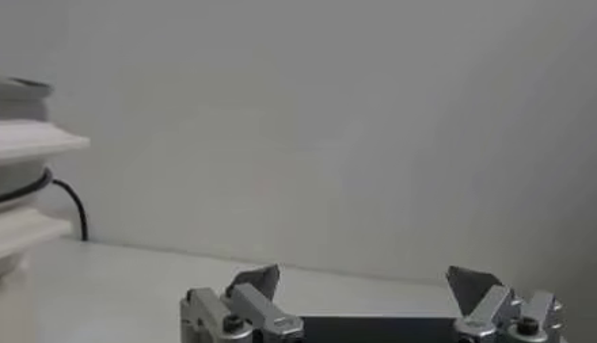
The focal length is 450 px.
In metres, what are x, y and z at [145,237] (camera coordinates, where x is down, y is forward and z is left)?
(0.095, 0.662, 0.216)

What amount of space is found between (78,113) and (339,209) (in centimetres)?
38.4

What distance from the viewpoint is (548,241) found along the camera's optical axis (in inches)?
24.07

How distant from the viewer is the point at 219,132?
62.5cm

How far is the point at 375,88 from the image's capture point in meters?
0.596

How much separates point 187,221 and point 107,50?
25.5cm

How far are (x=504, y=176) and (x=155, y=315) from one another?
1.564ft

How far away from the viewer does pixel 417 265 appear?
0.635m

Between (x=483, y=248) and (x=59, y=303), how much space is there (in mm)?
534

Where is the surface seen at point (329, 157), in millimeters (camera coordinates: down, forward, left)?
(-19, 618, -44)

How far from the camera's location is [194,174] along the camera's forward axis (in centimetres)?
63.9

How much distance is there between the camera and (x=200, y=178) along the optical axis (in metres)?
0.640

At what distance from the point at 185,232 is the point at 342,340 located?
53.5cm

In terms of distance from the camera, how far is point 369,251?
2.091ft

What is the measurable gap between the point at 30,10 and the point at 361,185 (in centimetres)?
50.3

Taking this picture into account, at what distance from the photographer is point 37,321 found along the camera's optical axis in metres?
0.444

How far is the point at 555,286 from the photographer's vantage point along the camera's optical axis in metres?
0.622

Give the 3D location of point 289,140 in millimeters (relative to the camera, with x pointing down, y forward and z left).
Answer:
(-43, 618, 10)
